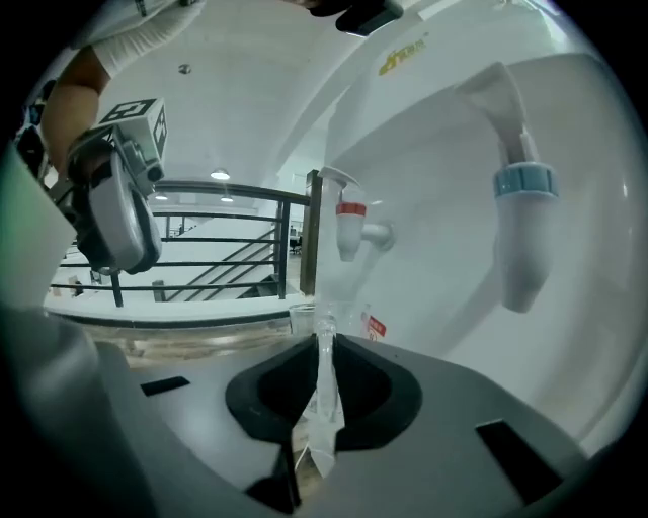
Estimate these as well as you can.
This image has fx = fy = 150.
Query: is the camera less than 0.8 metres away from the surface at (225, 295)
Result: no
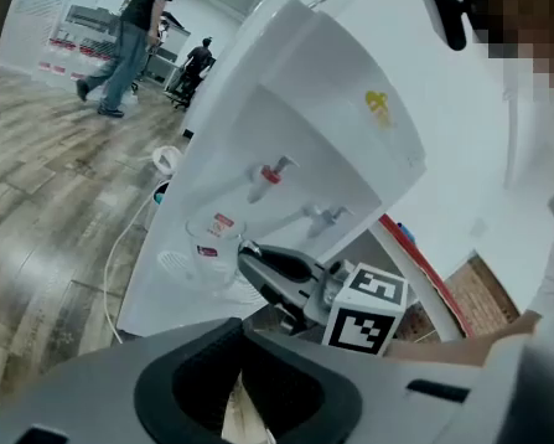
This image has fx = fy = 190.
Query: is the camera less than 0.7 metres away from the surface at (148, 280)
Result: yes
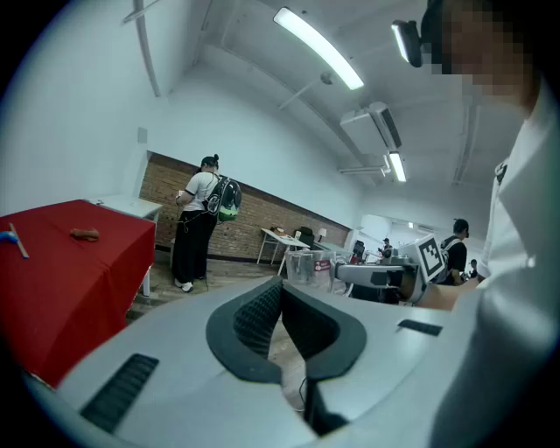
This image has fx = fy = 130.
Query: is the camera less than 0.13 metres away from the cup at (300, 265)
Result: no
